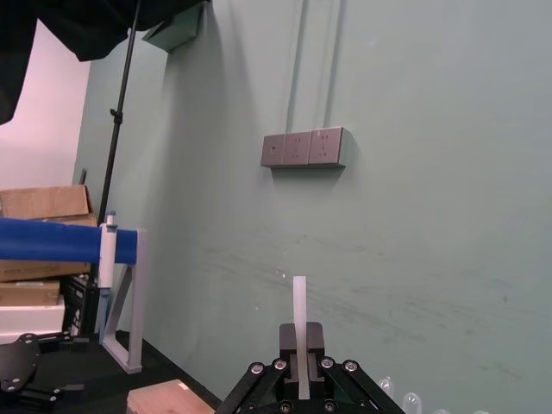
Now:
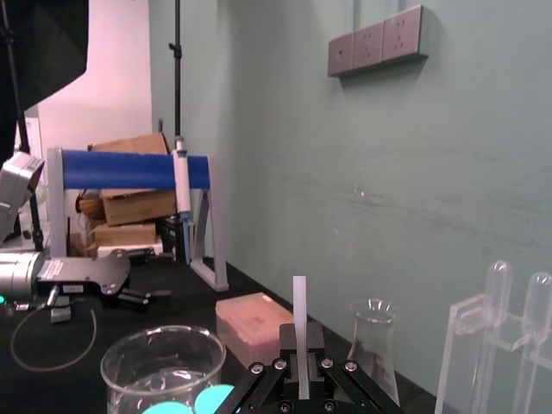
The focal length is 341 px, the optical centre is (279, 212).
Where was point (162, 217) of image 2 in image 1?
[70, 275]
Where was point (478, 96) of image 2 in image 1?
[382, 206]
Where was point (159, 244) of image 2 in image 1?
[60, 306]
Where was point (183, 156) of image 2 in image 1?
[112, 231]
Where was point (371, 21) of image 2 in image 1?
[301, 129]
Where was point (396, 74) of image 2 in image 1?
[319, 175]
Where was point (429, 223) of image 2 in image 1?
[341, 311]
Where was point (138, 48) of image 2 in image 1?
[72, 96]
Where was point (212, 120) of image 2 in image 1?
[143, 181]
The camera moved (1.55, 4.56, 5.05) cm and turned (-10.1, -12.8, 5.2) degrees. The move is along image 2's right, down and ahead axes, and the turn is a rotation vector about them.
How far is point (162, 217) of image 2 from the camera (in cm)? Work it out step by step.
Match in image 1: (70, 275)
Lens distortion: small
With the camera's turn undone = (70, 275) rotated by (10.1, 12.8, -5.2) degrees = (169, 224)
Shift in x = 169 - 162 = 7 px, too small to triangulate
Estimated depth ≈ 190.4 cm
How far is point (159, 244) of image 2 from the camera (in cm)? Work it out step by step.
Match in image 1: (60, 306)
Lens distortion: small
With the camera's turn undone = (60, 306) rotated by (10.1, 12.8, -5.2) degrees = (166, 251)
Shift in x = 166 - 159 = 7 px, too small to triangulate
Estimated depth ≈ 180.7 cm
